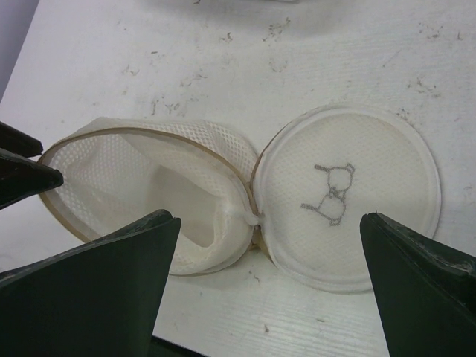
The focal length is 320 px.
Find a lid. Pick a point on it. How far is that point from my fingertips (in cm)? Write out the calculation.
Where the fingertips would meet: at (267, 217), depth ≈ 14.9 cm
Lid: at (345, 165), depth ≈ 29.1 cm
Forward = object depth − fingertip depth = 29.1 − 14.9 = 14.2 cm
Right of the fingertips ≈ 6.7 cm
Down from the fingertips ≈ -3.0 cm
Total distance = √(forward² + right² + down²) = √(14.2² + 6.7² + (-3.0)²) = 16.0 cm
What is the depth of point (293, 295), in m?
0.279
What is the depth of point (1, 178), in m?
0.232
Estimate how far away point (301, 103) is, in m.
0.330
